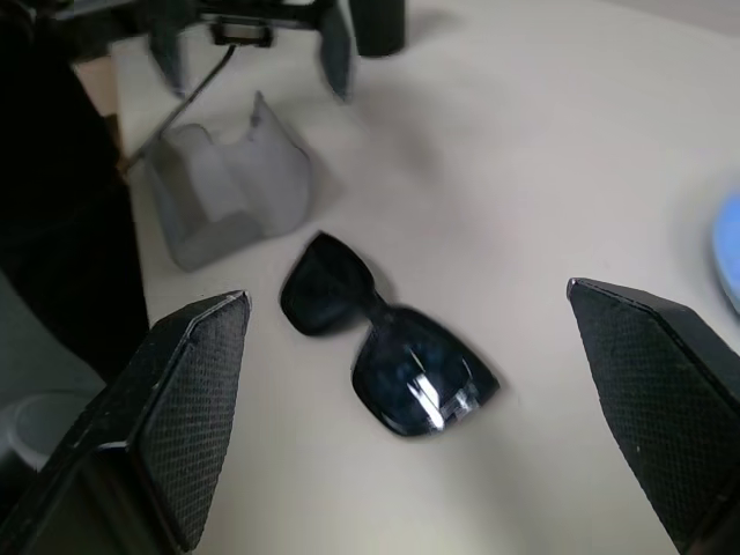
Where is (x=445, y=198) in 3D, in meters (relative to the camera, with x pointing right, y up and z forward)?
(0.054, 0.052, 0.318)

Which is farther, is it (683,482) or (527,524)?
(527,524)

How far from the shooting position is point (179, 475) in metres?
0.064

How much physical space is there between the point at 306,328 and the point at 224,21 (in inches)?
7.62

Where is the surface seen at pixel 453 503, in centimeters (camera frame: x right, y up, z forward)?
(3.5, -9.3, 18.5)

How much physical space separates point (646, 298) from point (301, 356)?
7.46 inches

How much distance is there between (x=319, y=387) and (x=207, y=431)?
15.9 centimetres

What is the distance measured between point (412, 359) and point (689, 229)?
191 millimetres

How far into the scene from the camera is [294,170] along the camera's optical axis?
1.182 feet

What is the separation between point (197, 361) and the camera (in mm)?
71

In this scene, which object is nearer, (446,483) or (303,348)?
(446,483)

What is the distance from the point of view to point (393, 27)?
47.7 centimetres

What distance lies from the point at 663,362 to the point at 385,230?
0.240 m

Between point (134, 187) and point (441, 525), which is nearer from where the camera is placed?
point (441, 525)

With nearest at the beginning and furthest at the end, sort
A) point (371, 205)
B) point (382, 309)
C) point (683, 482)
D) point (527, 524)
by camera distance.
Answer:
1. point (683, 482)
2. point (527, 524)
3. point (382, 309)
4. point (371, 205)

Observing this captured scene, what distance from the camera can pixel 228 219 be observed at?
0.287 metres

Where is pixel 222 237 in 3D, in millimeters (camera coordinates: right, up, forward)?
(-92, 23, 289)

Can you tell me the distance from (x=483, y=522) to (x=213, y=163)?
0.331m

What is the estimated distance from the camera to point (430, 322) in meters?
0.225

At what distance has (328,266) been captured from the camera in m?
0.256

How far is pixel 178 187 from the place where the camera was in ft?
1.196

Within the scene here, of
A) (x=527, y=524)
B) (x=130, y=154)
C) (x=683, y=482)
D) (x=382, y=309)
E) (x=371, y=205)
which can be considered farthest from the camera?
(x=130, y=154)

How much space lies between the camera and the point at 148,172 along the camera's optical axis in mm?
336
